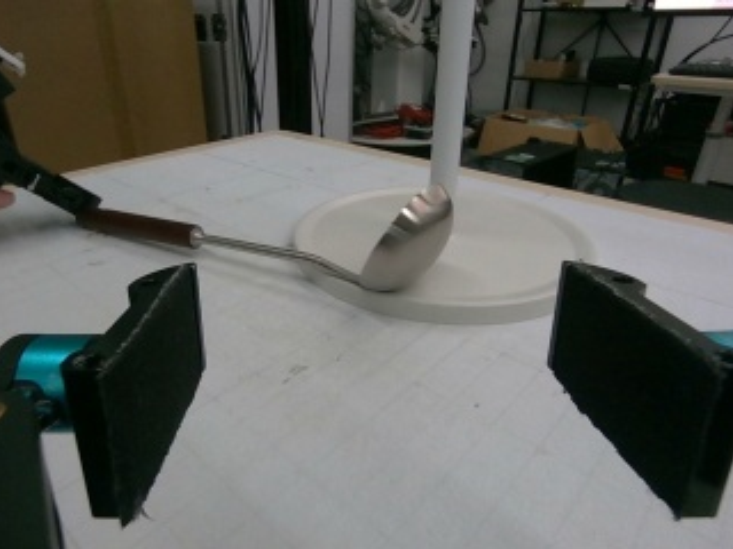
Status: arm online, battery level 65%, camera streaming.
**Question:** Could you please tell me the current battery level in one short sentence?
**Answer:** The battery level is 65%.

**Question:** How far into the scene is the ladle @ (402,245), counting from the camera? Answer in centimeters.
**Answer:** 25.9 cm

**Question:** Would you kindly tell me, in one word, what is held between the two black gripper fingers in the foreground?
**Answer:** Nothing

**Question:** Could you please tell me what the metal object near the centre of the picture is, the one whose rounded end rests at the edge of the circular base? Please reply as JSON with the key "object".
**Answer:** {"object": "ladle"}

**Question:** I'd like to know the distance between the point at (379,309) and the point at (415,223). Answer in centimeters.
**Answer:** 5.7 cm

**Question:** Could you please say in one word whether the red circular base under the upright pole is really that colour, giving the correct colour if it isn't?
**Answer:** White

